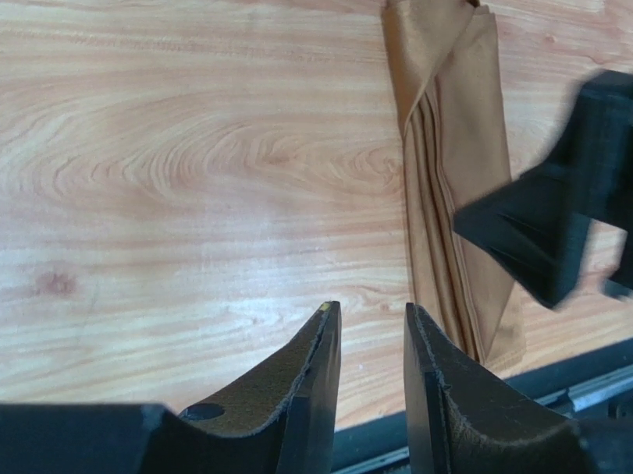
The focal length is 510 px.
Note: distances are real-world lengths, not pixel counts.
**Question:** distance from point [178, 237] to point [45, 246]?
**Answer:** ~6.0 cm

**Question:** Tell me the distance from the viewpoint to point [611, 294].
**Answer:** ~20.7 cm

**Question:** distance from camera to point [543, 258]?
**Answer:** ~22.6 cm

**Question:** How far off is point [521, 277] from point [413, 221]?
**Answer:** ~11.2 cm

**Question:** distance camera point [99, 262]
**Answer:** ~26.3 cm

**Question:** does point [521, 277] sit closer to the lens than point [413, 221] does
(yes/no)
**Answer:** yes

